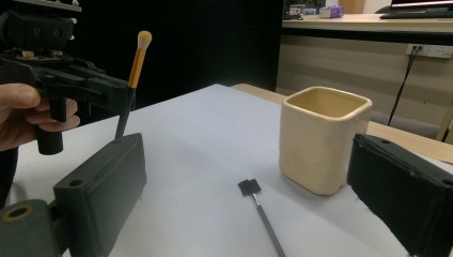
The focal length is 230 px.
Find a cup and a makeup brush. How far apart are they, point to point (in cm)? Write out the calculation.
Cup: at (322, 148), depth ≈ 25.0 cm
Makeup brush: at (145, 36), depth ≈ 18.2 cm
Gap in the image plane ≈ 19.1 cm
Depth gap = 25.0 - 18.2 = 6.8 cm
Total distance = √(gap in the image plane² + depth gap²) = √(19.1² + 6.8²) = 20.3 cm
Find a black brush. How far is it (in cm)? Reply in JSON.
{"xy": [249, 185], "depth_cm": 30.8}
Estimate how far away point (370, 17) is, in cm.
143.3
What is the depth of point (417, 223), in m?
0.064
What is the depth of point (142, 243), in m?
0.247
